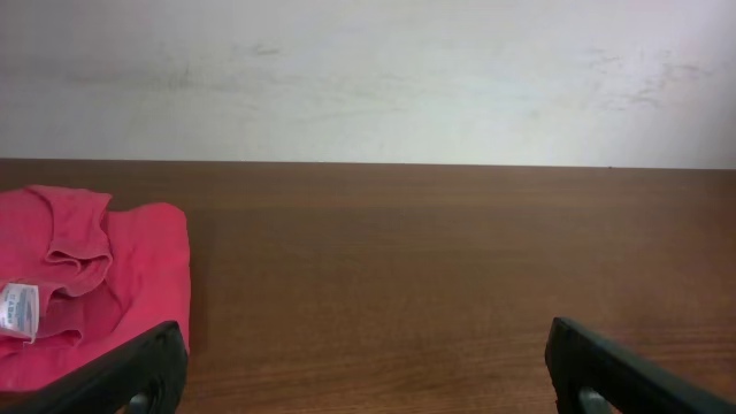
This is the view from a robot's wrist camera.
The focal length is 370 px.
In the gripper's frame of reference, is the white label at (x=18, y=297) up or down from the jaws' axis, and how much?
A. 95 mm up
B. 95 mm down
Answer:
B
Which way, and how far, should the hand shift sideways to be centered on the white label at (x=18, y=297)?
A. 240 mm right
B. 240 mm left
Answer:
B
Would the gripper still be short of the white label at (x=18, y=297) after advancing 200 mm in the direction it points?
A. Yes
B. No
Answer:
B
